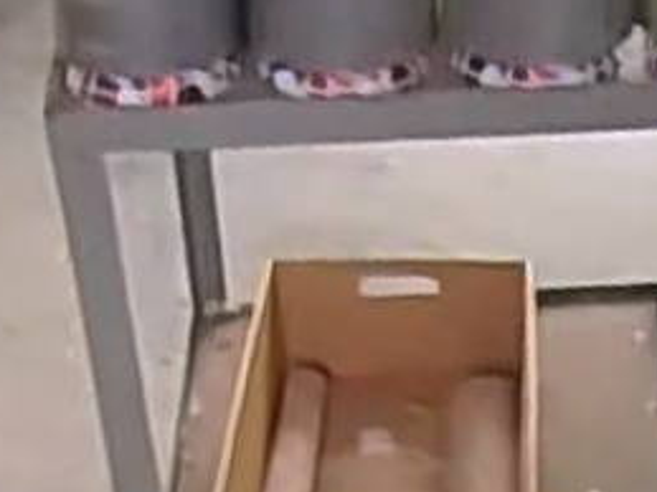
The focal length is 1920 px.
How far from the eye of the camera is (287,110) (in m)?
1.586

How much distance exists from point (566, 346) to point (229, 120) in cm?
69.1

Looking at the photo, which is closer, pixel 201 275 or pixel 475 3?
pixel 475 3

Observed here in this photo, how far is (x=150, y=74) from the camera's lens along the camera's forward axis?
61.20 inches

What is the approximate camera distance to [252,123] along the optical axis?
1595 mm

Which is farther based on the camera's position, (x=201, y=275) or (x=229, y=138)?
(x=201, y=275)

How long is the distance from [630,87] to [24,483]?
1.155 m

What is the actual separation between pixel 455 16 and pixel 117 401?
0.450 meters

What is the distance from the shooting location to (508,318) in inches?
87.81

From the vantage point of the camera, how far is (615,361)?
211.7 centimetres

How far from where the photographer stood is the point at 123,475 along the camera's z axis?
1.721 meters

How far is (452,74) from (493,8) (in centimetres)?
6.6

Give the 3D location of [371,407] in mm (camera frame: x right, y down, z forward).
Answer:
(51, 188, 2258)

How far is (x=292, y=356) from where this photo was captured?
2269mm

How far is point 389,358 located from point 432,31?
2.540 ft

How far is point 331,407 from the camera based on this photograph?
223.6 cm

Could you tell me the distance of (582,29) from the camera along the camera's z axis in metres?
1.541

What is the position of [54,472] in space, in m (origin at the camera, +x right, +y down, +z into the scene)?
(-0.342, 0.283, 2.430)

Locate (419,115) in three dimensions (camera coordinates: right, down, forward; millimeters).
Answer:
(75, -108, 1580)

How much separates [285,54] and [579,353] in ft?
2.318
